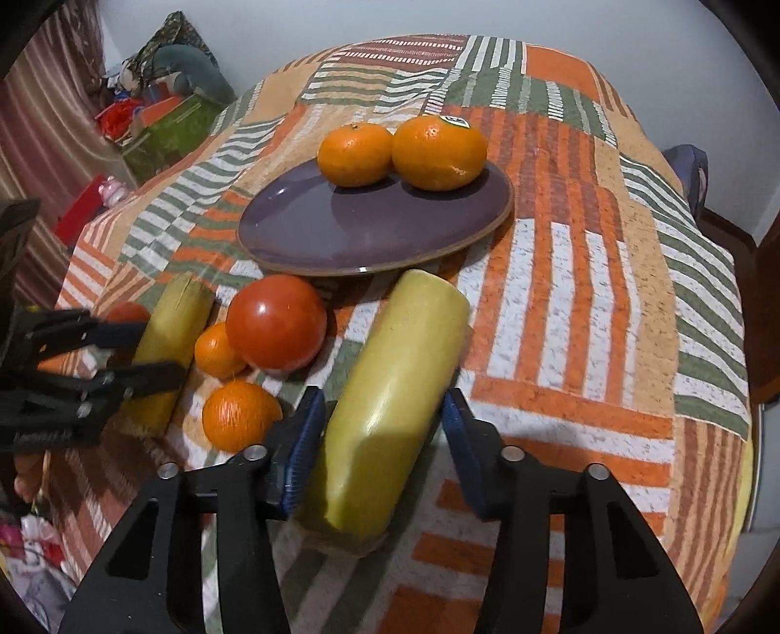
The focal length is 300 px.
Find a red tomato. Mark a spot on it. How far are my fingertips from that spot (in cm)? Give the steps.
Where the fingertips would meet: pixel (383, 406), depth ≈ 12.9 cm
Red tomato: pixel (277, 320), depth ≈ 12.1 cm
Ahead = object depth − fingertip depth = 12.1 − 12.9 = -0.8 cm
Right of the fingertips ≈ -4.4 cm
Down from the fingertips ≈ -3.8 cm
Total distance = √(ahead² + right² + down²) = √((-0.8)² + (-4.4)² + (-3.8)²) = 5.9 cm
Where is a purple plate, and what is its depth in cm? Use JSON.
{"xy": [304, 225], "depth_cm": 19.9}
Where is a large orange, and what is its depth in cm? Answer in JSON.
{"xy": [437, 155], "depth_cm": 17.1}
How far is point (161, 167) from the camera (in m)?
1.03
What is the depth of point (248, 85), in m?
1.03
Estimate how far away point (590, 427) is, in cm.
10.3
